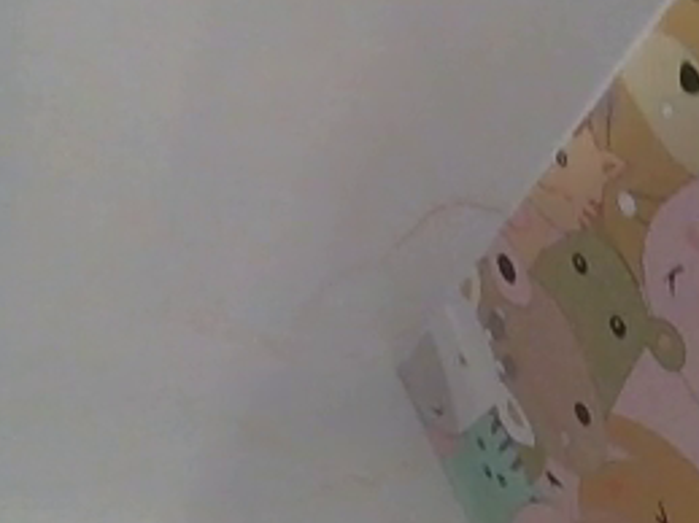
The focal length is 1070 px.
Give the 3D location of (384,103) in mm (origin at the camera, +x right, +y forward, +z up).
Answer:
(14, 413, 61)

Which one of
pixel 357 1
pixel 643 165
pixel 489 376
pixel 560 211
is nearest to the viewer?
pixel 643 165

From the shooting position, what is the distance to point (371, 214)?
1.274ft

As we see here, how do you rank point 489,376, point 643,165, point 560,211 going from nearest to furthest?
point 643,165, point 560,211, point 489,376

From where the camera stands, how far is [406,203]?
0.40 m

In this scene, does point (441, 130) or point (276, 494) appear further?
point (441, 130)

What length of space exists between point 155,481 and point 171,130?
0.420 feet

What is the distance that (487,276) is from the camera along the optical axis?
1.004ft

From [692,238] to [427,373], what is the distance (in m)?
0.14

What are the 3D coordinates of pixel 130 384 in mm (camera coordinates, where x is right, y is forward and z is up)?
(-68, 334, -39)

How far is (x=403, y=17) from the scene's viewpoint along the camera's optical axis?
1.434ft

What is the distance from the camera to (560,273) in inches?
10.76

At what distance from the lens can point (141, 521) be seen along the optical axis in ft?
1.03

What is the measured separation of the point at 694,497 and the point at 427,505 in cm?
11.6

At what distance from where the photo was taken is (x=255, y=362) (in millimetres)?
349

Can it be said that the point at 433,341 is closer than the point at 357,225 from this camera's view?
Yes

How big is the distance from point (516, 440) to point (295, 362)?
0.08 meters

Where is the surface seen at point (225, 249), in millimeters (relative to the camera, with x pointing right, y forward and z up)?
(-42, 365, 4)

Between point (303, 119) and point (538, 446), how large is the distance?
0.16m

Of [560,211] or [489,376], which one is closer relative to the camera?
[560,211]

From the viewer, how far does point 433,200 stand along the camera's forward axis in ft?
1.31

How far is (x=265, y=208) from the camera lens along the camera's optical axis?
377 mm

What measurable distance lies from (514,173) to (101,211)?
15.9cm
